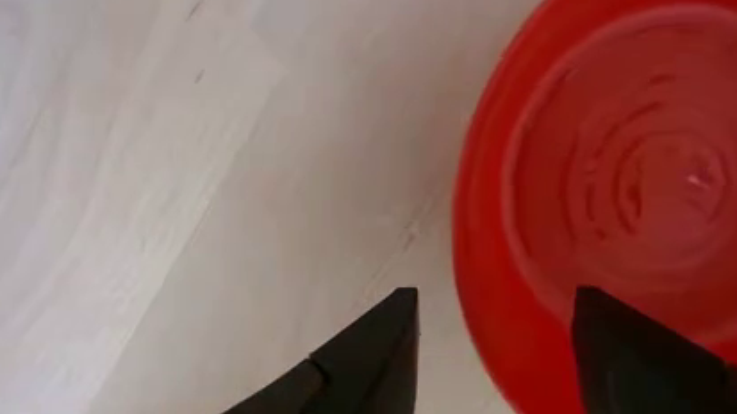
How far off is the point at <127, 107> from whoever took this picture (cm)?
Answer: about 14.7 cm
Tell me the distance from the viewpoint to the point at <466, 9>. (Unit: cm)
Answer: about 13.8 cm
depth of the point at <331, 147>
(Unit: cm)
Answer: about 14.6 cm
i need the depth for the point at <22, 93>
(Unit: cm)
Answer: about 14.7 cm
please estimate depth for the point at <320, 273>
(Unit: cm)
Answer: about 15.3 cm
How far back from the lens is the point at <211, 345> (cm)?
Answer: about 15.9 cm
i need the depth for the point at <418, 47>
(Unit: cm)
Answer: about 14.0 cm
